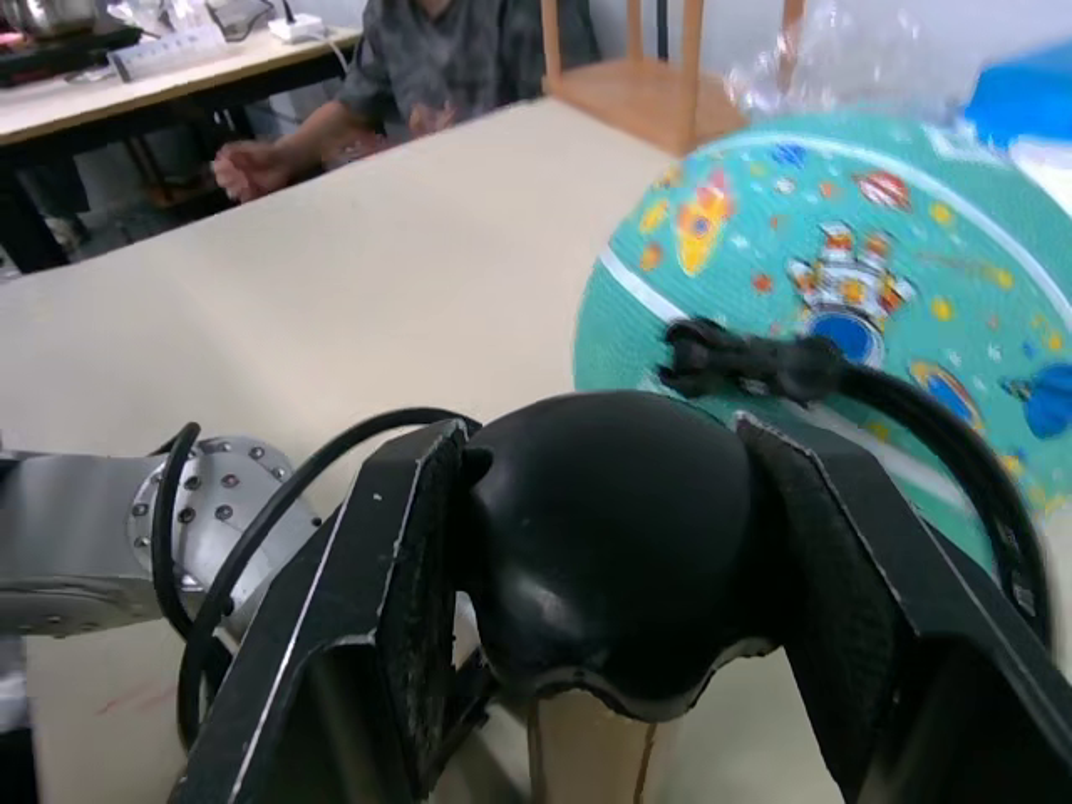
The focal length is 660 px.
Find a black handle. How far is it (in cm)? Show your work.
Location: (610, 553)
Opposite edges: (466, 556), (773, 556)
Size in pixels = 773 - 466 = 307 px
Actual size ≈ 3.7 cm
Distance from the camera = focal length * actual size / size in pixels = 660 * 3.7 / 307 = 8.0 cm
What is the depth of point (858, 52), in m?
0.596
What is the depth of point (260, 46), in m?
1.339
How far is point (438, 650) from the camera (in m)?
0.075
